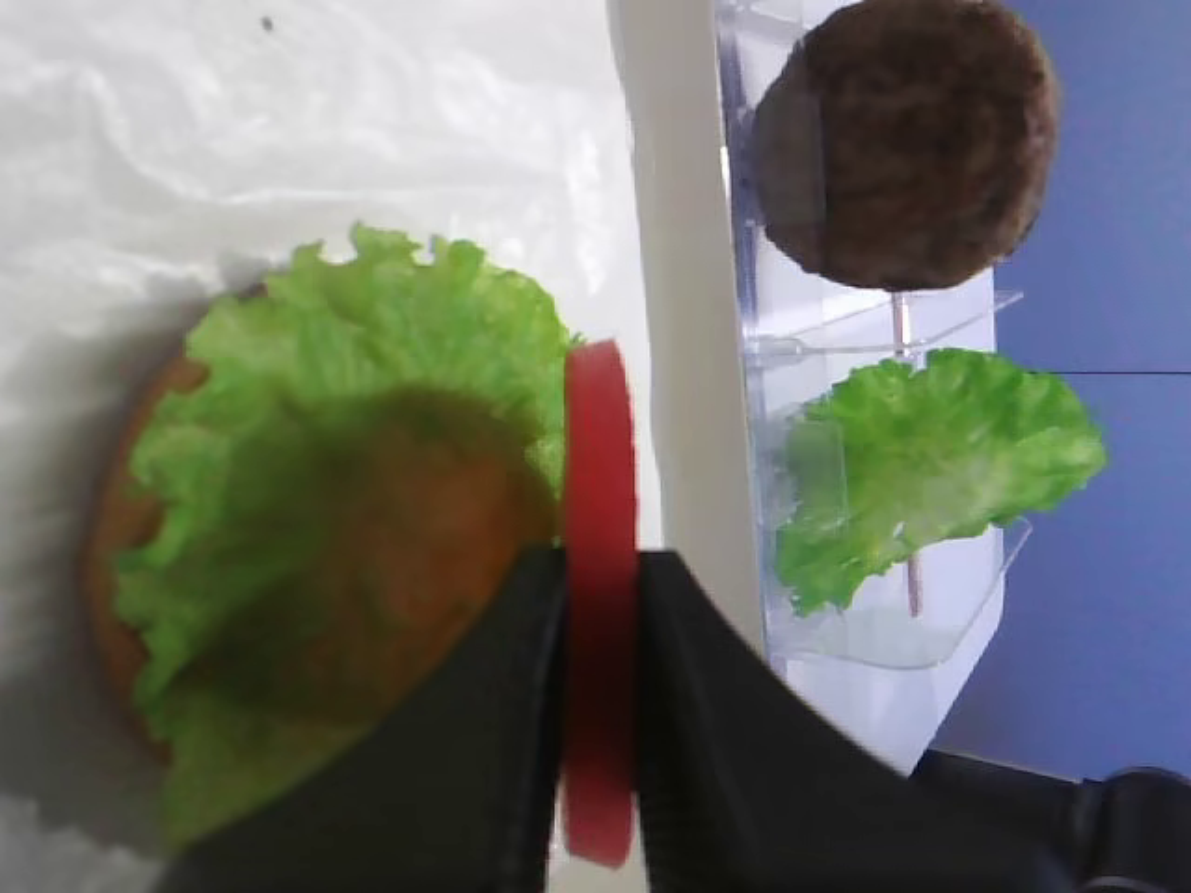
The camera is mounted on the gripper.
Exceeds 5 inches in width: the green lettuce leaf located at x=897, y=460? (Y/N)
N
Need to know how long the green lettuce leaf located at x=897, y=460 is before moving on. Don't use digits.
Four inches
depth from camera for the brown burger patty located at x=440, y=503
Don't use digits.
Six inches
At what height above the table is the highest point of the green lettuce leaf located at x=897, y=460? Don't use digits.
Three inches
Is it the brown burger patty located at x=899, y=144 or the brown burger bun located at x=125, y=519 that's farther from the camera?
The brown burger patty
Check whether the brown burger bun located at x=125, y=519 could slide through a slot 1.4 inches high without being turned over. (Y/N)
Y
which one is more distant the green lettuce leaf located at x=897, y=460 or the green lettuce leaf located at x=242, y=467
The green lettuce leaf located at x=897, y=460
